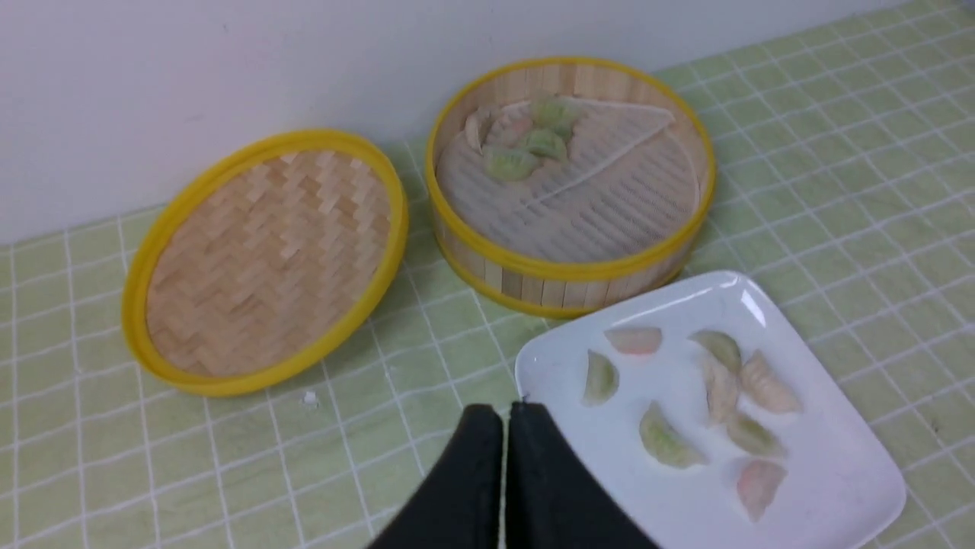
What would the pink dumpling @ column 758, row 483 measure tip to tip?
4.2 cm
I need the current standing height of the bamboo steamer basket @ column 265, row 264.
8.1 cm
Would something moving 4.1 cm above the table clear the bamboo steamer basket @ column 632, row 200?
no
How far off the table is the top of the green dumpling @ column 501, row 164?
4.8 cm
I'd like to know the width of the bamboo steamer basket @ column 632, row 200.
25.3 cm
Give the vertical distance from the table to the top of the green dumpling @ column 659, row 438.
2.0 cm
